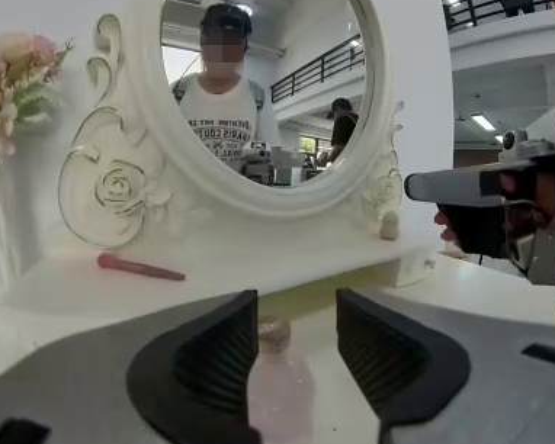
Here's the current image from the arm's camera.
Which lies at the greater depth: pixel (470,84) or pixel (106,183)? -> pixel (470,84)
I want to know how far pixel (262,256) is from pixel (352,206). Give it in cm. Just the number. -> 22.2
How far back from the lens is pixel (388,9) in cm? Just the number. -> 37.3
